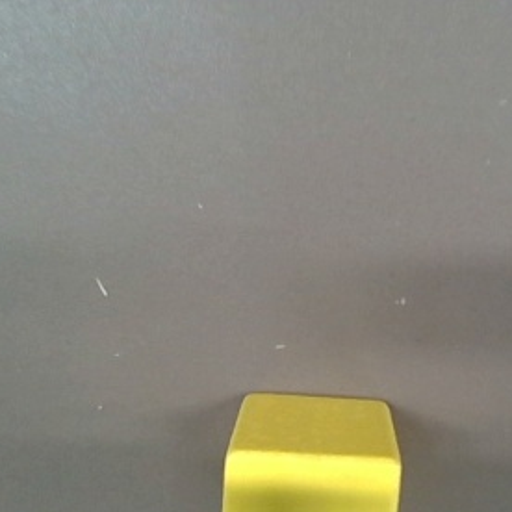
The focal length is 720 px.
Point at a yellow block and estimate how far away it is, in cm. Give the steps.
Location: (312, 470)
Endpoints: (225, 497), (395, 506)
Size in pixels = sqrt((395 - 225)**2 + (506 - 497)**2) = 170 px
Physical size ~ 4.8 cm
Distance = focal length * physical size / size in pixels = 720 * 4.8 / 170 = 20.3 cm
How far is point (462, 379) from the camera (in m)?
0.243
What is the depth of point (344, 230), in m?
0.233
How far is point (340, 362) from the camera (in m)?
0.243
